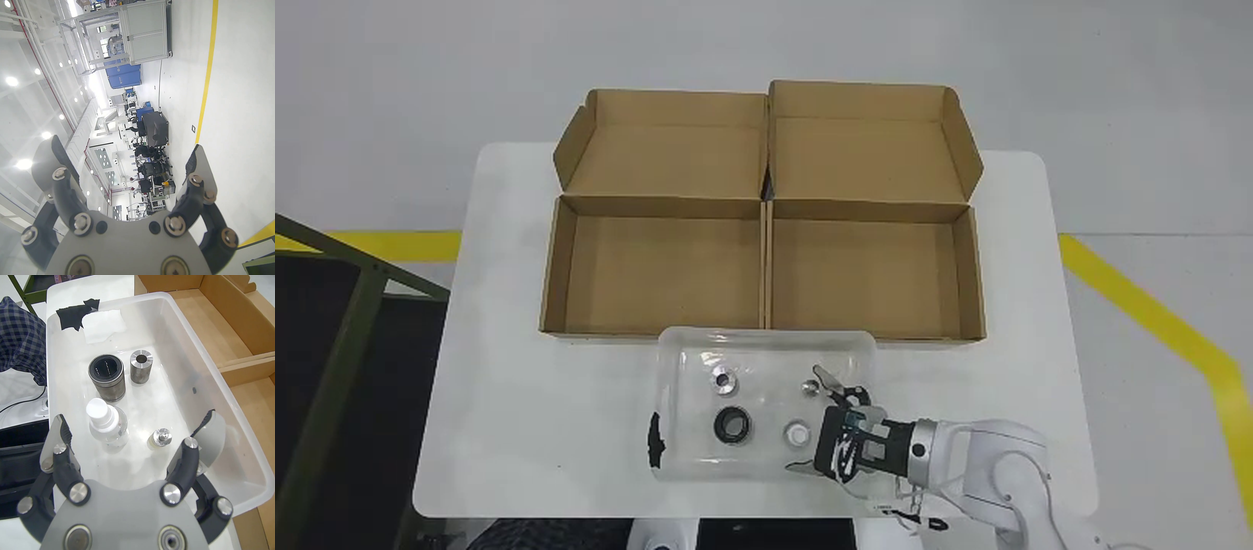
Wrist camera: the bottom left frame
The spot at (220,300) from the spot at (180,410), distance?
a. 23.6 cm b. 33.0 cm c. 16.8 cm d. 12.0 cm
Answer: b
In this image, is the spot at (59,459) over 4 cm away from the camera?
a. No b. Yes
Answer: b
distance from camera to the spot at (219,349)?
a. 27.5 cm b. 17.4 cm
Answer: a
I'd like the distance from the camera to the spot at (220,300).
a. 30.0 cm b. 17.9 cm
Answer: a
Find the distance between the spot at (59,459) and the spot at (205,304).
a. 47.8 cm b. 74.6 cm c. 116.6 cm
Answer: a
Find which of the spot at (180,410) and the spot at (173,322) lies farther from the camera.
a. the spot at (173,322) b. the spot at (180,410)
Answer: b
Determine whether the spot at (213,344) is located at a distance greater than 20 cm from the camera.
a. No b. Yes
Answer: b
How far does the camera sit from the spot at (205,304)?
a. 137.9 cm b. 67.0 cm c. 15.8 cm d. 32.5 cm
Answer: d
